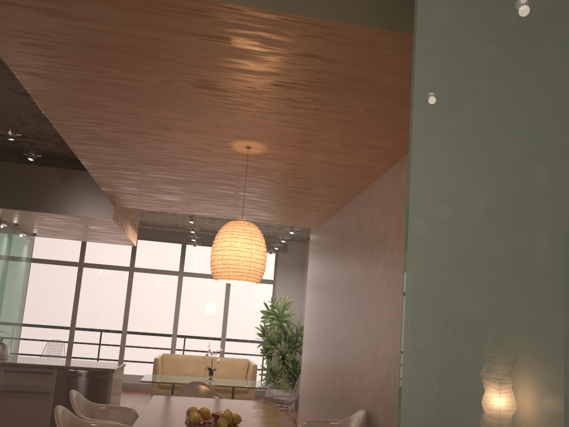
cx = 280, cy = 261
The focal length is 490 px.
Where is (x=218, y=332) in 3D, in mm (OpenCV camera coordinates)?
(-1335, 1519, 10414)

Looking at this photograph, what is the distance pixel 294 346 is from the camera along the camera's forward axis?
9.86 metres

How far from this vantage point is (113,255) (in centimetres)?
1027

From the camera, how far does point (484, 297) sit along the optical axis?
0.95 metres

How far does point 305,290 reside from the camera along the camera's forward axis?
10468 mm

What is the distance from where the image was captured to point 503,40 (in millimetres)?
1031

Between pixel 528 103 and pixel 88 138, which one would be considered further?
pixel 88 138

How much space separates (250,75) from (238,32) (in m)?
0.39

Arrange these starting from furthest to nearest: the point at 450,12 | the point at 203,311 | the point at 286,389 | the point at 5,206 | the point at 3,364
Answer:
the point at 203,311, the point at 286,389, the point at 5,206, the point at 3,364, the point at 450,12

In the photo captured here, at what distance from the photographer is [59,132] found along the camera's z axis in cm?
372

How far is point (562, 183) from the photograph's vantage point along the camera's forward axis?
101 centimetres

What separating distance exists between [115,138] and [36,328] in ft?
24.6

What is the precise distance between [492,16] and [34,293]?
10507 mm

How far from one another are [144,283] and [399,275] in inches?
304

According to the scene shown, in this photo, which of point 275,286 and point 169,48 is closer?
point 169,48

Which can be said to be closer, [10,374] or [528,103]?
[528,103]

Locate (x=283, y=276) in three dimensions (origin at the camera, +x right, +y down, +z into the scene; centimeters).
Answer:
(5, 33, 1079)

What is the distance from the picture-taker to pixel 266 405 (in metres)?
4.10

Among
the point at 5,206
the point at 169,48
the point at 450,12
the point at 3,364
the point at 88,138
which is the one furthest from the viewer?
the point at 5,206

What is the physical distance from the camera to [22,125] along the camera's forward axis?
17.3 feet

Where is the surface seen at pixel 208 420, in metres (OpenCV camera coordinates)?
(-0.45, 1.00, 3.06)

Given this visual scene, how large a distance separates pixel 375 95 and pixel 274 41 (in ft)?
2.39

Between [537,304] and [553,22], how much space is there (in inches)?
24.0
